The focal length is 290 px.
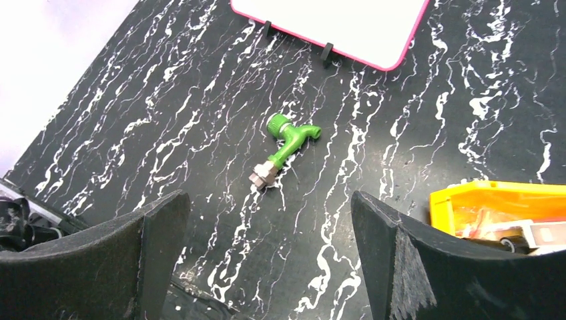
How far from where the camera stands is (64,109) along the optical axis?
2.240 feet

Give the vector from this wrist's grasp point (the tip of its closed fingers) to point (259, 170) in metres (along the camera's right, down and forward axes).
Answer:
(-0.028, -0.006, 0.296)

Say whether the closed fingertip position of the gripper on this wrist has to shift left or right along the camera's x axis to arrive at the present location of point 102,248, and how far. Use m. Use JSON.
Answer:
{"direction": "left", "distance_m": 0.042}

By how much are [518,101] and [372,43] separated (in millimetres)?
233

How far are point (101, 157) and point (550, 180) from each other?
2.477ft

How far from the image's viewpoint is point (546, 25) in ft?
1.52

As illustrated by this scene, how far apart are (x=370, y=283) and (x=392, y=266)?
0.092 feet

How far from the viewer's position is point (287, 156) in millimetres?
462

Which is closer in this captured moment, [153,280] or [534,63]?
[153,280]

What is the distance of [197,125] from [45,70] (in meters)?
0.46

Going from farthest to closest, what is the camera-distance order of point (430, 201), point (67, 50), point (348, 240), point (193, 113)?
point (67, 50) > point (193, 113) > point (348, 240) > point (430, 201)

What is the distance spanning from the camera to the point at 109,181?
21.96 inches

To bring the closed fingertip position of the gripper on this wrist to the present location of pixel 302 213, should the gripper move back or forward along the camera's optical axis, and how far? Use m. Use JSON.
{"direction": "forward", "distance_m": 0.289}

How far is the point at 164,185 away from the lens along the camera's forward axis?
522 millimetres

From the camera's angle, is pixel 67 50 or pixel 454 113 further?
pixel 67 50

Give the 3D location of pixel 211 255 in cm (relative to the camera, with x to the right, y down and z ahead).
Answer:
(-11.2, 14.4, 44.7)

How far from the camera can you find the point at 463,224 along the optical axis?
362 mm

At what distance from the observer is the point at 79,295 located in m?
0.07

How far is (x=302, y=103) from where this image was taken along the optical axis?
1.706 ft

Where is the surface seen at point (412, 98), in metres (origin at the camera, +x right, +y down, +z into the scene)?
(0.211, -0.106, 0.470)

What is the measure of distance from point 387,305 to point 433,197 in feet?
1.02

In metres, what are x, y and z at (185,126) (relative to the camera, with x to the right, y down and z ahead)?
(-0.193, -0.072, 0.566)

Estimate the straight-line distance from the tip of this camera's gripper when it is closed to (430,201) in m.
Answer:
0.30

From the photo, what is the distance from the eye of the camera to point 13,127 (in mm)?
673

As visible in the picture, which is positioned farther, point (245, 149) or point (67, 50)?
point (67, 50)

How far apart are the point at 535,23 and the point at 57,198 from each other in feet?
3.03

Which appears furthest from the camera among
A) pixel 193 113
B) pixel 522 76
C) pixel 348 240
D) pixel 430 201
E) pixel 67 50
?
pixel 67 50
